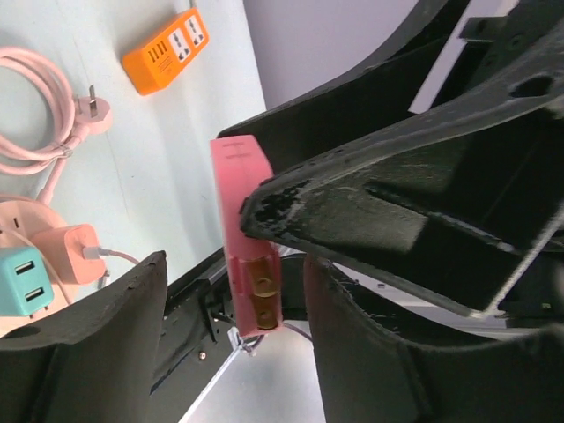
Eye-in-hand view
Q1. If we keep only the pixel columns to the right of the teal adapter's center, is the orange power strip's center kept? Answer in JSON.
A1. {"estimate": "yes"}

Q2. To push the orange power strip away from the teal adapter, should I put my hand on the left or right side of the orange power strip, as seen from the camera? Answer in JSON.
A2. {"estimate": "left"}

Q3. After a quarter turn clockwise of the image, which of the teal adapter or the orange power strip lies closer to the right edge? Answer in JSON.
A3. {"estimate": "the orange power strip"}

